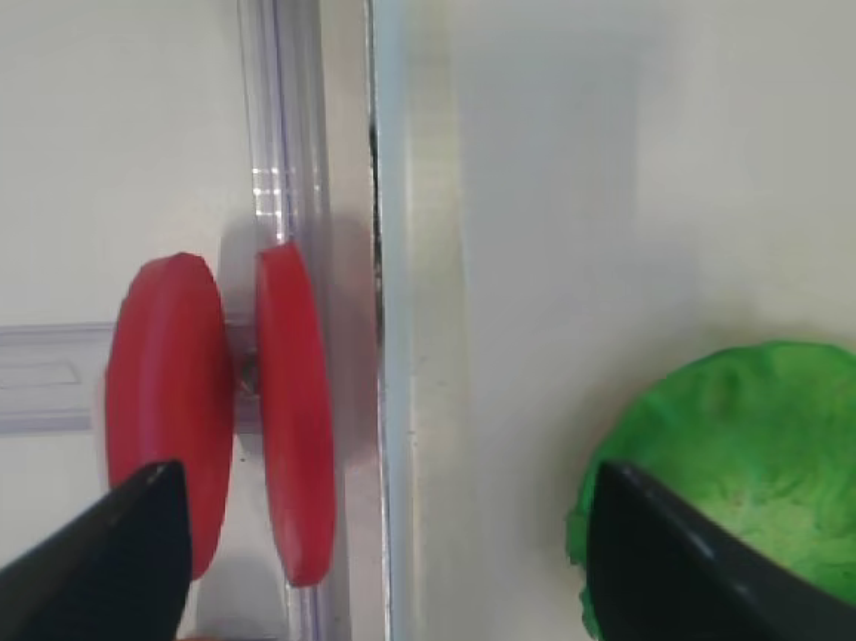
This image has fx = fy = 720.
the tomato slice at (295,388) sideways correction ... Left by 0.7 inches.
forward gap from the fingertips along the approach axis to the tomato slice at (295,388) ... 1.2 inches.
